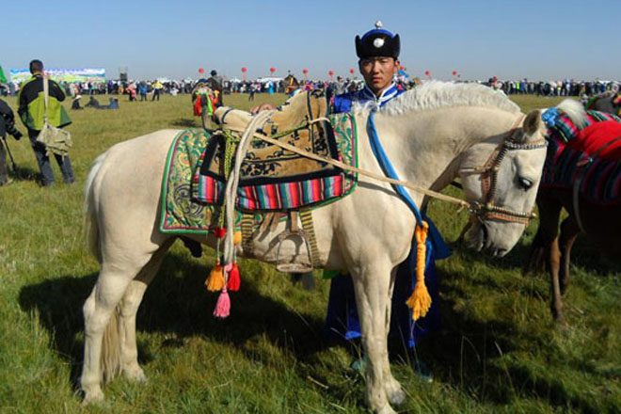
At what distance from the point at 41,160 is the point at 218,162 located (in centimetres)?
686

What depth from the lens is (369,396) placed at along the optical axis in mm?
2797

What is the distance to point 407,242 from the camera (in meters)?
2.63

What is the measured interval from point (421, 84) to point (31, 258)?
443 cm

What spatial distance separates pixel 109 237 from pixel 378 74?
6.84 ft

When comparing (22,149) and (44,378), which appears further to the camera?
(22,149)

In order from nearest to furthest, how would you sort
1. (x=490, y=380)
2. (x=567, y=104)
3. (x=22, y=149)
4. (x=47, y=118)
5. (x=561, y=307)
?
(x=567, y=104)
(x=490, y=380)
(x=561, y=307)
(x=47, y=118)
(x=22, y=149)

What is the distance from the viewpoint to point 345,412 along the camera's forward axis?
2.80 meters

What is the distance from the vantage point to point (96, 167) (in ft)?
9.43

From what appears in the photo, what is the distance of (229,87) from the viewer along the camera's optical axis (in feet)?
186

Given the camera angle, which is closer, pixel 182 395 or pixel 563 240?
pixel 182 395

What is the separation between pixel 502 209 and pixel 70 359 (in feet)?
10.2

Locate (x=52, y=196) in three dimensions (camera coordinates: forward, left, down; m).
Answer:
(7.44, 4.18, -0.18)

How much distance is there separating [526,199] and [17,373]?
3.37 meters

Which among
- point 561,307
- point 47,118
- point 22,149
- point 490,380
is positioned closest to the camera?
point 490,380

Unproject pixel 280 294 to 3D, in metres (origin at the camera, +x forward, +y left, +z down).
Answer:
(4.55, 0.29, 0.87)

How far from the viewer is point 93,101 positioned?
28578 millimetres

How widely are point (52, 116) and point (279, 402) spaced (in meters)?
7.48

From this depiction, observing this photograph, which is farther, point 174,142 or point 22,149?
point 22,149

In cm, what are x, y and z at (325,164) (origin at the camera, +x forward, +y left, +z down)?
(255, -8, -24)

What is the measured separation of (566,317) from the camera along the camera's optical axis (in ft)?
13.3

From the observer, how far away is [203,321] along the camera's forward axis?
13.3ft

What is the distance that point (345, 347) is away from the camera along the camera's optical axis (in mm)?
3678
